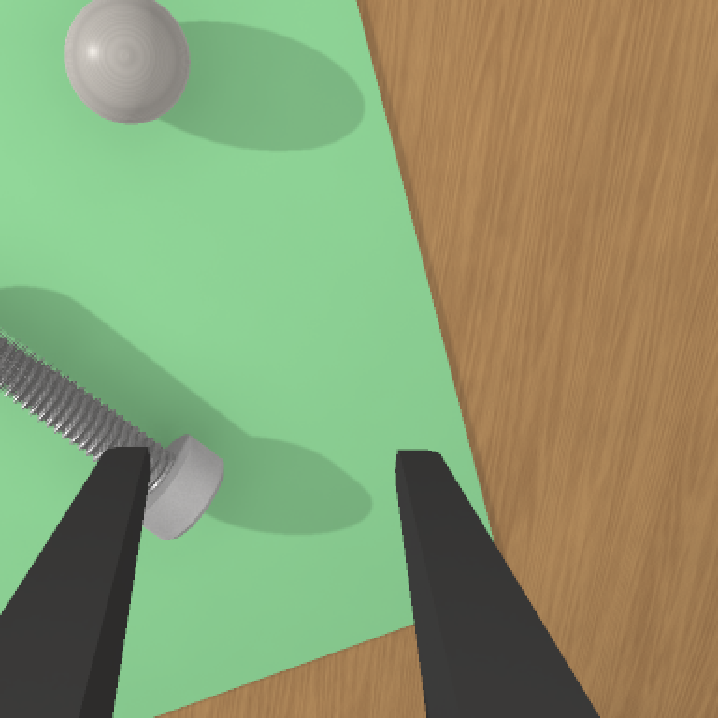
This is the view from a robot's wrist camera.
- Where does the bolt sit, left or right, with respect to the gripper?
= left
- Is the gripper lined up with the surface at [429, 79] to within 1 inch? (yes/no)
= No
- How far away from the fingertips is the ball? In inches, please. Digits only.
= 6.4
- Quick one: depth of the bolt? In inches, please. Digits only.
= 11.0
